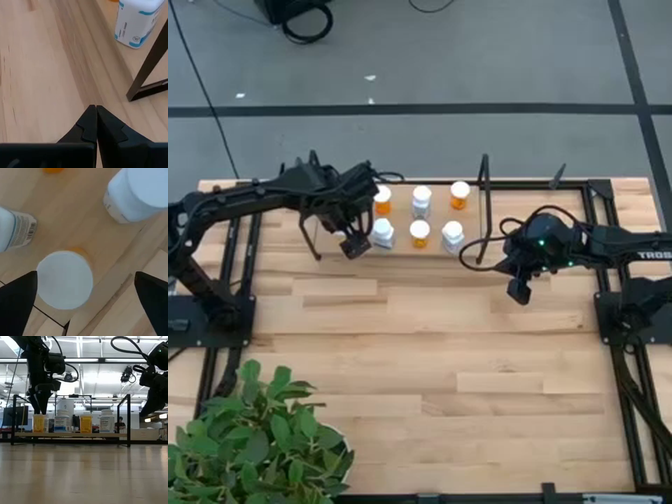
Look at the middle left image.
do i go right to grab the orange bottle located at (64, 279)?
No
